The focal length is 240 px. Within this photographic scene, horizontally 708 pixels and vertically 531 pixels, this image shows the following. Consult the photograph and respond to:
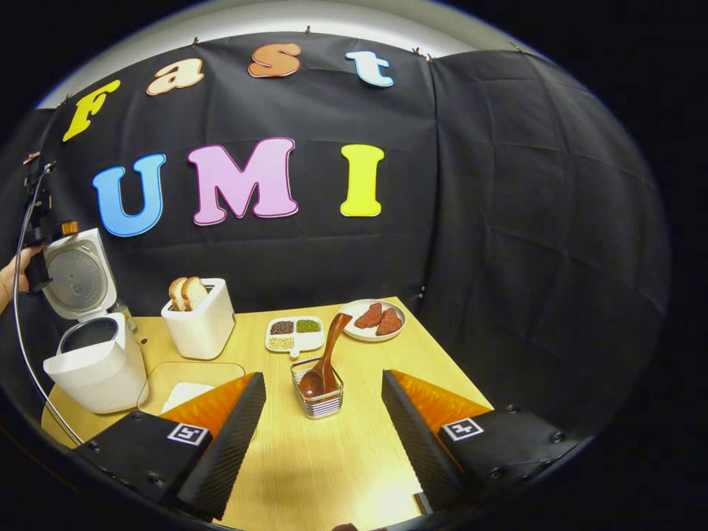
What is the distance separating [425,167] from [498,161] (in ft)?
1.038

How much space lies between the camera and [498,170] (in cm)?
68.8

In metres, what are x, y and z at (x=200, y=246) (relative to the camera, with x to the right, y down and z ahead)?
(-0.520, -0.078, 0.685)

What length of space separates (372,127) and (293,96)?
12.62 inches

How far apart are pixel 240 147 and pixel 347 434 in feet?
2.998

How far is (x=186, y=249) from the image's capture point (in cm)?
66.8

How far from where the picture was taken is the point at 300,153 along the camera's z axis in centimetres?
69.8

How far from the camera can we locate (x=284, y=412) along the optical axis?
0.355m

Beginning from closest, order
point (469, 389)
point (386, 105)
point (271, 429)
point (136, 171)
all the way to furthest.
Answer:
point (271, 429) → point (469, 389) → point (136, 171) → point (386, 105)

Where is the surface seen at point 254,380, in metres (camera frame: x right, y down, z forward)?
(-0.058, 0.080, 0.118)

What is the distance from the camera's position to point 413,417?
84 mm

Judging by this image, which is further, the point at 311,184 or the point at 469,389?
the point at 311,184

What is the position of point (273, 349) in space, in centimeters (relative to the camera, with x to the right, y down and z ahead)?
(-19.8, 24.0, 53.4)

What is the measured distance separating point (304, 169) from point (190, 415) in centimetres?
79.9

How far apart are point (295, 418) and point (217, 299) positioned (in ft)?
1.281

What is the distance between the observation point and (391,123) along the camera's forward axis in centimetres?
76.6

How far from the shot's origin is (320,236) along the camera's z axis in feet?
2.698

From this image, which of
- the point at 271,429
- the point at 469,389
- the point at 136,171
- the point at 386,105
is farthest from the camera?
the point at 386,105

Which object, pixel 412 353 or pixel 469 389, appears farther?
pixel 412 353

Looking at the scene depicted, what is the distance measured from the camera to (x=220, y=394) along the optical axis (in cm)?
9.4

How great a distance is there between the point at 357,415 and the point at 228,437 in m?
0.389

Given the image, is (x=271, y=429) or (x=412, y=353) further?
(x=412, y=353)

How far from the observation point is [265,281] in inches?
31.80
